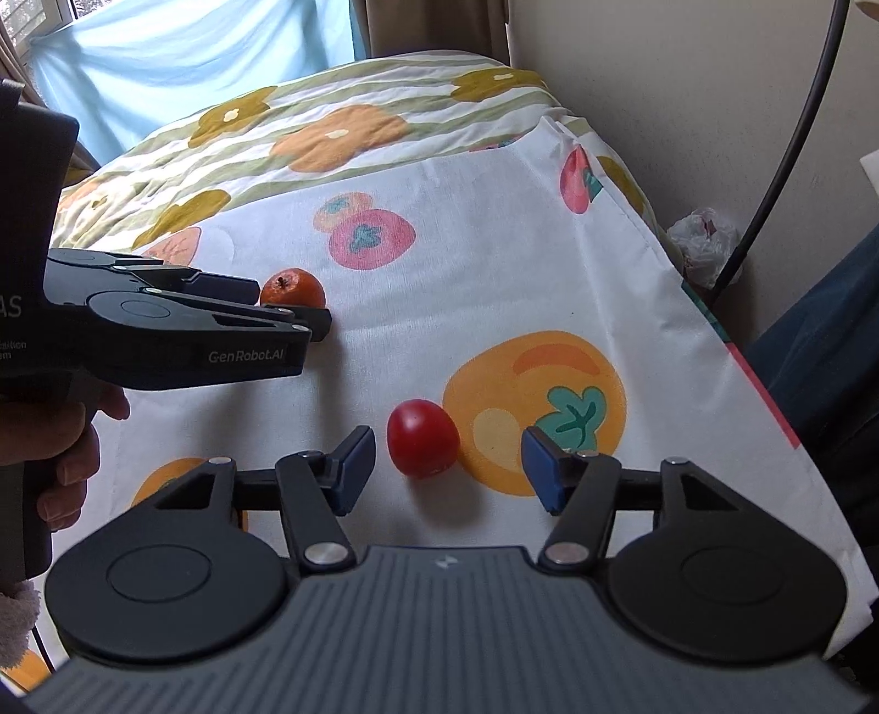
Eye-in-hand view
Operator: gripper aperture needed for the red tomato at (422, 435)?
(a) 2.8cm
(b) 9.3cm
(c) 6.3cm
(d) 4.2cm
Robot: a
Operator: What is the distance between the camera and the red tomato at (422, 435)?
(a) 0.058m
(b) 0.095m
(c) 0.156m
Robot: c
